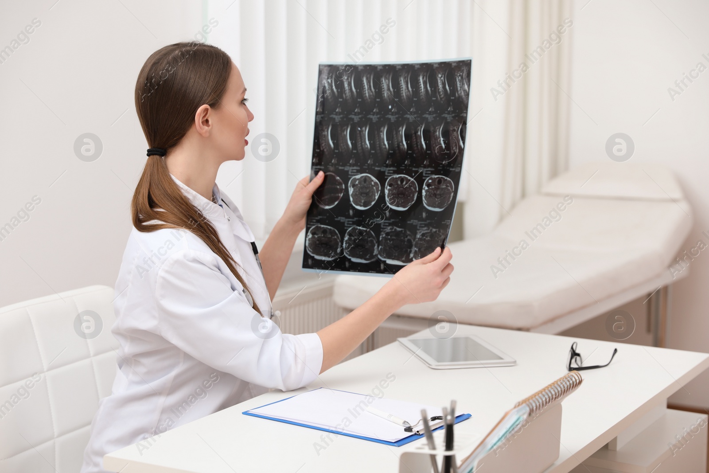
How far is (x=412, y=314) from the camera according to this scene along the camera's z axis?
2.17 metres

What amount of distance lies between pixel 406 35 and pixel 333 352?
206 centimetres

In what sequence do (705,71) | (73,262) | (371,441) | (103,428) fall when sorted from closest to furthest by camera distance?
(371,441), (103,428), (73,262), (705,71)

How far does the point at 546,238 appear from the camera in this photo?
3.02m

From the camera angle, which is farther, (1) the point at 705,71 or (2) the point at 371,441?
(1) the point at 705,71

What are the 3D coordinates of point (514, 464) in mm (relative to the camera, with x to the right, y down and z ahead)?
(207, 296, 880)

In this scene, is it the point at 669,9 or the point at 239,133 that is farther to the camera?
the point at 669,9

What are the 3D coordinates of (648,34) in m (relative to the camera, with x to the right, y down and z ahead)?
(1.37, -0.94, 3.17)

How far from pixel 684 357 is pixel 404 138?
77 cm

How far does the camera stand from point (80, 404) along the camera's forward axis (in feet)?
4.38

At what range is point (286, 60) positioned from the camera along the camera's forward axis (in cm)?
238

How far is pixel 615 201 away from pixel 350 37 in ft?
4.63

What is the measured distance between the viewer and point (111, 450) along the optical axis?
1.18 m

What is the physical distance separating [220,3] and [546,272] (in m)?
1.47

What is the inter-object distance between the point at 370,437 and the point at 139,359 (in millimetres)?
459

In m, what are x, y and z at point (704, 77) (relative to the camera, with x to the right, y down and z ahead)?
(1.56, -0.71, 3.02)

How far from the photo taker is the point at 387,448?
0.98 meters

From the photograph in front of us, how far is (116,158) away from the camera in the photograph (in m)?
1.95

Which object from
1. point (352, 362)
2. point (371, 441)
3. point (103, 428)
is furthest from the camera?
point (352, 362)

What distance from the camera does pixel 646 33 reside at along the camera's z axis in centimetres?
318

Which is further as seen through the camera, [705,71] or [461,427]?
[705,71]

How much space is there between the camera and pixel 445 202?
1449 millimetres

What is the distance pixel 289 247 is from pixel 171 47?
1.76 feet
